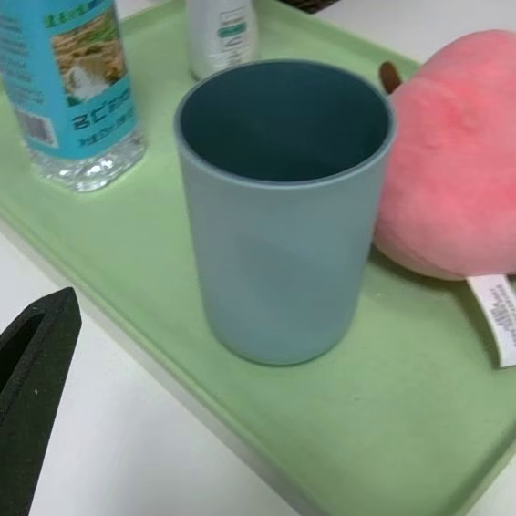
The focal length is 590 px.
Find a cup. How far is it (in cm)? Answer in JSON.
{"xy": [281, 210], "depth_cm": 17.6}
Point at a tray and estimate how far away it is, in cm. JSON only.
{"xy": [440, 438], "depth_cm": 23.7}
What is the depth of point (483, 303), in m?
0.25
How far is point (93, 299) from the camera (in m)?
0.28
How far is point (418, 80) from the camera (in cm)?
25.4
